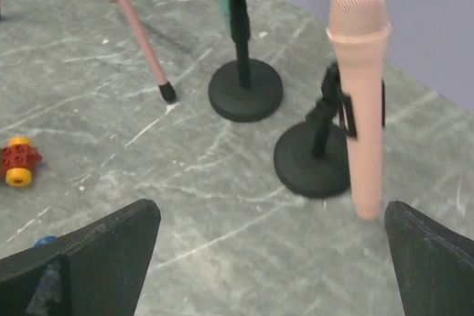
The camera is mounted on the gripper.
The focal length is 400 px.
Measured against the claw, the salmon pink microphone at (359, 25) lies right.
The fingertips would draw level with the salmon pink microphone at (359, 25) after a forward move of 186 mm.
